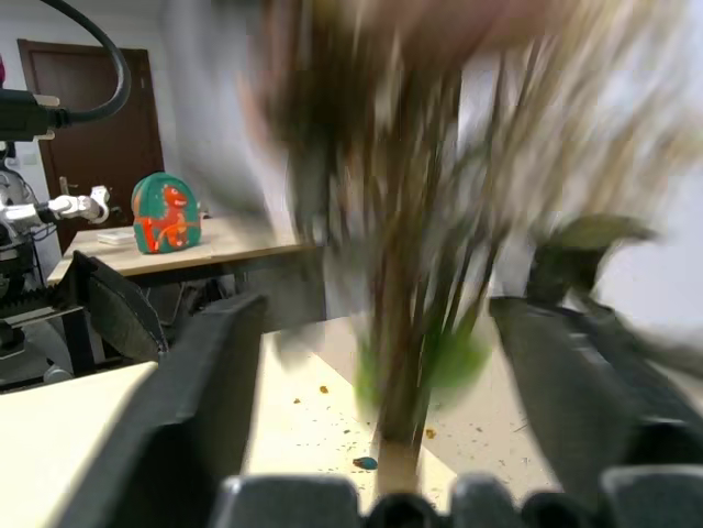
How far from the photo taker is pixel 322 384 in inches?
20.57

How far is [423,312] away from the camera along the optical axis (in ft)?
0.35

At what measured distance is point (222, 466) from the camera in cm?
7.2

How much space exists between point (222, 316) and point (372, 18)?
6.6 centimetres

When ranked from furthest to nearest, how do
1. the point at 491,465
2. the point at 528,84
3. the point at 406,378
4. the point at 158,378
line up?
the point at 491,465
the point at 406,378
the point at 528,84
the point at 158,378

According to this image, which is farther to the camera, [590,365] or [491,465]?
[491,465]

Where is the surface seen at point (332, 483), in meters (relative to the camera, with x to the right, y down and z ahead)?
(-0.002, 0.028, 0.055)

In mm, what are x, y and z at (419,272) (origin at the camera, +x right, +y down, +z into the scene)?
(17, 2, 103)

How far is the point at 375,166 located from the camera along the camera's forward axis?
94 millimetres

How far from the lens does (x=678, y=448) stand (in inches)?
2.39

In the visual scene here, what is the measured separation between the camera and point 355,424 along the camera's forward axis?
0.44 meters

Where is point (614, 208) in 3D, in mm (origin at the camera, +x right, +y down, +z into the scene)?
(72, -15, 114)

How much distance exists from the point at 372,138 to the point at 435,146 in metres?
0.01

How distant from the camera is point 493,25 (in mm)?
82

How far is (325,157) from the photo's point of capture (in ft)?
0.31

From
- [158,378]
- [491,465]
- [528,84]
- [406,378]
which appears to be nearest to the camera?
[158,378]

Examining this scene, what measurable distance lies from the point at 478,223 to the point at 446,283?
16mm

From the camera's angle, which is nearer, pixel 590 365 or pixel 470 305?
pixel 590 365

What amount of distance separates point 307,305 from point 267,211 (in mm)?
27

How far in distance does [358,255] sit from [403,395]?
43 millimetres

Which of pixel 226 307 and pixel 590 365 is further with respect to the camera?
pixel 226 307

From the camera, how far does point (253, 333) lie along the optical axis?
0.10 metres
